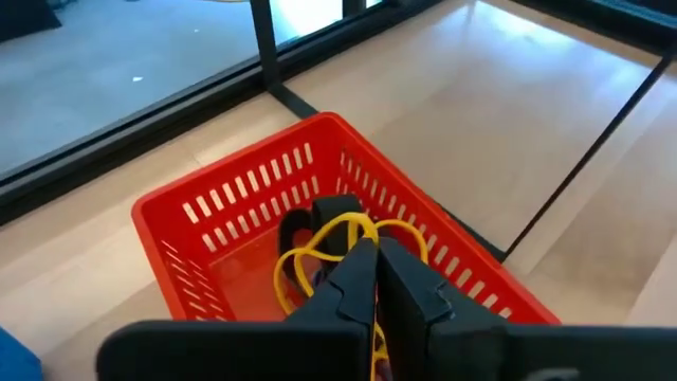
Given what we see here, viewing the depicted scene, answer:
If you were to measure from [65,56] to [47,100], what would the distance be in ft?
1.205

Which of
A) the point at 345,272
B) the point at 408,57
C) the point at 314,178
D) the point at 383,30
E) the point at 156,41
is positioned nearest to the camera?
the point at 345,272

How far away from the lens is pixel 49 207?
220 millimetres

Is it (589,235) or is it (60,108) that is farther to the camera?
(60,108)

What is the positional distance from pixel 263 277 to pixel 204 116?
0.147 m

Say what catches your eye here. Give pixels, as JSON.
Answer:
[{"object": "yellow rubber band", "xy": [318, 242]}]

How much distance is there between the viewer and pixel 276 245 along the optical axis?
0.663 ft

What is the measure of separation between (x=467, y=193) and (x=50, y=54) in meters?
2.396

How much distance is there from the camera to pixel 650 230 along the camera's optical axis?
8.35 inches

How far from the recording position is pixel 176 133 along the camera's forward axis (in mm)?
258

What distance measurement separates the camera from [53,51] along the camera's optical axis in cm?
183.1

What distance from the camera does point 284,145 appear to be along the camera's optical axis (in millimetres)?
184

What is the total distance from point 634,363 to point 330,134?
169 millimetres

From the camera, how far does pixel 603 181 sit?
0.236 meters

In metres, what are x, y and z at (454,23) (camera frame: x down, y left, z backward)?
(-0.183, -0.121, -0.366)

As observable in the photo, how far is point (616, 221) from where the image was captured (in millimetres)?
216

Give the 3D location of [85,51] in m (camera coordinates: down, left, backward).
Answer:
(-0.771, 1.388, -1.832)

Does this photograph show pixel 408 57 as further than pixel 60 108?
No
